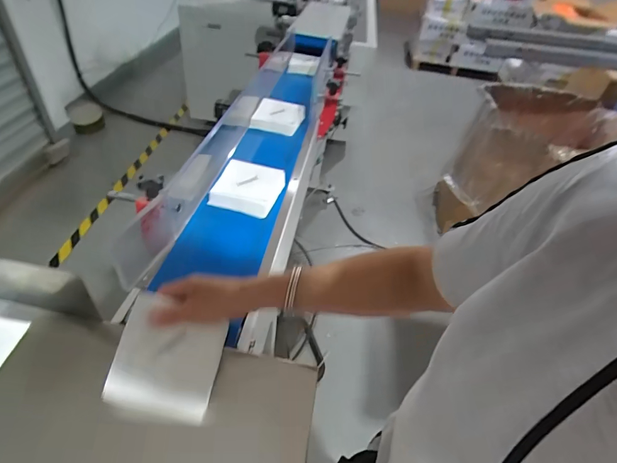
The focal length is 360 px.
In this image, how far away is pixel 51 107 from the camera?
81.63 inches

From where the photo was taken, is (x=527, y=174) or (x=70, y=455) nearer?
(x=70, y=455)

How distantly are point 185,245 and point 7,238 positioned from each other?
176.6cm

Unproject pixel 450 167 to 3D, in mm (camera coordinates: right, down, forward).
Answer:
(712, -323, 1878)

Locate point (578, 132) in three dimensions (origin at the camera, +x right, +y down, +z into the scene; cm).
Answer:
(125.6, -46.2, 176.3)

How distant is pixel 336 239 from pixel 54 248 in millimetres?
1586

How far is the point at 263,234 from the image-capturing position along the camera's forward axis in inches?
28.29

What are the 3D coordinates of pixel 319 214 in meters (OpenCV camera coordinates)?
(0.058, -0.092, 2.001)

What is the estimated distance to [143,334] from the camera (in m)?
0.43

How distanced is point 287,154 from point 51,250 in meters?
1.74

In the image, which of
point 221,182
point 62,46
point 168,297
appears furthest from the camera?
point 62,46

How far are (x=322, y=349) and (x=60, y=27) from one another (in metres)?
2.44

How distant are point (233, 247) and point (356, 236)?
1.30 meters

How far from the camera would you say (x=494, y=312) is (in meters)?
0.22

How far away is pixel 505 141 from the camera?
1548mm

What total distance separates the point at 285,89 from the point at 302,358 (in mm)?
975

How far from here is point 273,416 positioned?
1.488ft

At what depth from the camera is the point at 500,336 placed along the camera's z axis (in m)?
0.21

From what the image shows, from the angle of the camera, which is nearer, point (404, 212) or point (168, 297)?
point (168, 297)

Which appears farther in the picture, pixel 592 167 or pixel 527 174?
pixel 527 174

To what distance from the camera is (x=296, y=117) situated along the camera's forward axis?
1.00m

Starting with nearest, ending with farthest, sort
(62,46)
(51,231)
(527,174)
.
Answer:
1. (527,174)
2. (51,231)
3. (62,46)

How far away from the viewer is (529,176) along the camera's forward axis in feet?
5.28
